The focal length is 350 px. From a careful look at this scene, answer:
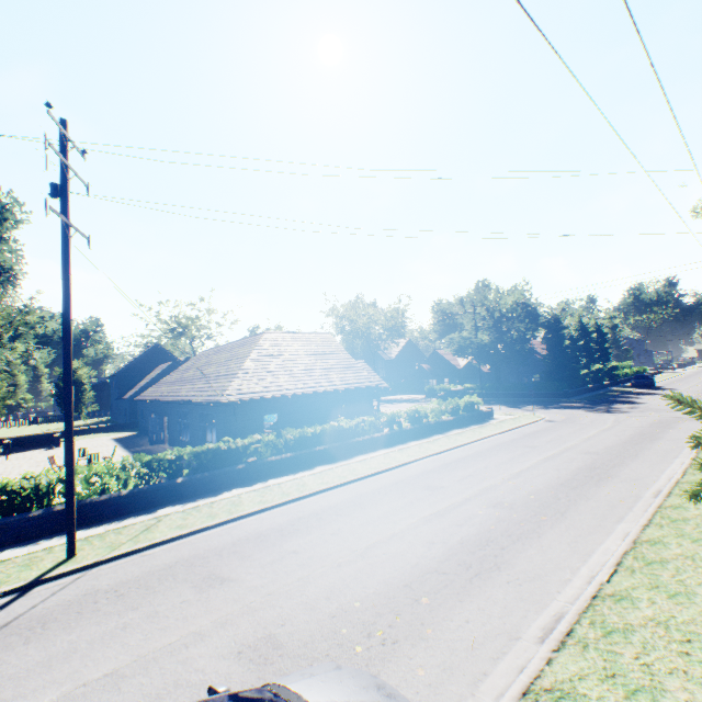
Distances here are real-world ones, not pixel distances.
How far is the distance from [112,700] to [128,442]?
29.3m

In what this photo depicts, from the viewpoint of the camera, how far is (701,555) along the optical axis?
720 centimetres

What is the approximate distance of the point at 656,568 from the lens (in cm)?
687

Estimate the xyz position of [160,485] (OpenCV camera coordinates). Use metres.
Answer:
(-7.02, 4.96, 12.95)

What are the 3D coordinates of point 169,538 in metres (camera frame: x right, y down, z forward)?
(-5.15, 5.30, 9.95)

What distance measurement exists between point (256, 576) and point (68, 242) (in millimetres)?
10068

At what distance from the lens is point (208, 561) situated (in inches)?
341

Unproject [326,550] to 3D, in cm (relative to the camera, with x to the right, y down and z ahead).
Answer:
(-62, 498, 877)

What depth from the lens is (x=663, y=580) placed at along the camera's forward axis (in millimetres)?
6496

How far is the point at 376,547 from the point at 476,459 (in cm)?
922

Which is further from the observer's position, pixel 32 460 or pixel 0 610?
pixel 32 460

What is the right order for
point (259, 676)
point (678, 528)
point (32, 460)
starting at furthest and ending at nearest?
point (32, 460) → point (678, 528) → point (259, 676)

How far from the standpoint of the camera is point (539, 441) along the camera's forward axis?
1892cm

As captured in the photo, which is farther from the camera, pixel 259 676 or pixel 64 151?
pixel 64 151

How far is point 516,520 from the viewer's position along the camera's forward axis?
31.7 feet

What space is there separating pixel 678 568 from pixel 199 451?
48.7 feet

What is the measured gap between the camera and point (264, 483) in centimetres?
1461

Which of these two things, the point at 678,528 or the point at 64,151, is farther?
the point at 64,151

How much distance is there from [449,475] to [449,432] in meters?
9.12

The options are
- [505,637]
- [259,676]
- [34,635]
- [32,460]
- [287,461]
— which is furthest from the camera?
[32,460]

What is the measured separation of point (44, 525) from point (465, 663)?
12.6 meters

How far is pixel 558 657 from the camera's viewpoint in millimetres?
4988

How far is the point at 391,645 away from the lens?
5.57 meters
